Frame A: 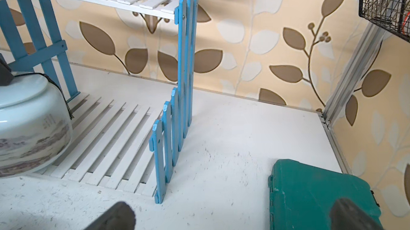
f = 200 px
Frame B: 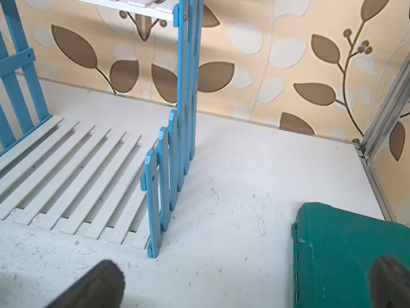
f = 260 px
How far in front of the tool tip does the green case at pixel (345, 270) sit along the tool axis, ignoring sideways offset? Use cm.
~15.8 centimetres.

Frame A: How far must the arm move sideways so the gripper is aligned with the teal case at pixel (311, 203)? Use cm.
Right: 13.7 centimetres.

